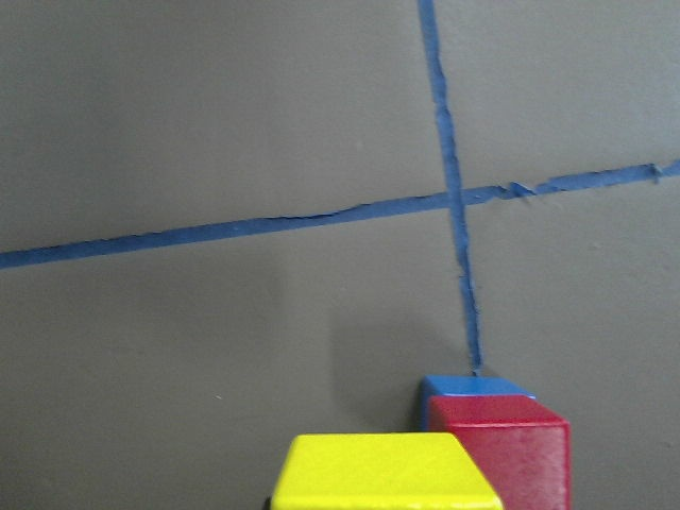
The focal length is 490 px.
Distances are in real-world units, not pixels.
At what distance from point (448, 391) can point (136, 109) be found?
0.25 meters

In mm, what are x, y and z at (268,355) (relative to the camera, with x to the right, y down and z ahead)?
(-44, 59, 298)

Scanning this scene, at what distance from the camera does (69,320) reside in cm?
29.8

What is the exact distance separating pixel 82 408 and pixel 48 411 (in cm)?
2.0

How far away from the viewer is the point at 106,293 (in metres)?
0.30

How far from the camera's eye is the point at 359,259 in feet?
0.99

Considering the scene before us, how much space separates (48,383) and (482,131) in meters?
0.31

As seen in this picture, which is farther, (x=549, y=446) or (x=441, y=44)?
(x=441, y=44)

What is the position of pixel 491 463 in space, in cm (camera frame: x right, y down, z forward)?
(6.3, 8.7, 20.8)

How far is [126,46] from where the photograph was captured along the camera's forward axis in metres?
0.31

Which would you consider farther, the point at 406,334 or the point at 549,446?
the point at 406,334

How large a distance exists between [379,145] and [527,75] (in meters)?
0.10

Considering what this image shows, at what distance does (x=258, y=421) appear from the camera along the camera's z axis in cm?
29.5

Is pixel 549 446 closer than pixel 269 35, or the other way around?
pixel 549 446

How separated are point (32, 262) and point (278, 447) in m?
0.19

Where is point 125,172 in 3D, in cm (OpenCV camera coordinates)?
(-13.2, -5.3, 30.5)

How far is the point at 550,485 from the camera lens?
20.7 centimetres

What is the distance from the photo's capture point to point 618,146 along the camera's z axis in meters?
0.31

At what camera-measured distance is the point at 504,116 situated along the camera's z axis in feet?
1.01

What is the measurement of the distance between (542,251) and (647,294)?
0.07 metres

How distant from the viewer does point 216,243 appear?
30.2cm
